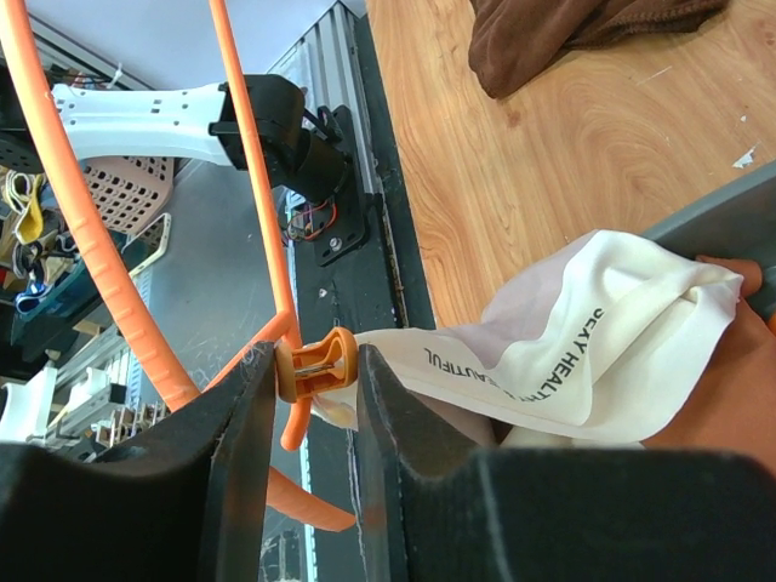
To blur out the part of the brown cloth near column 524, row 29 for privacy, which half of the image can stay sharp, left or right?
left
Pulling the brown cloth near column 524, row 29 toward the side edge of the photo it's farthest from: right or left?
left
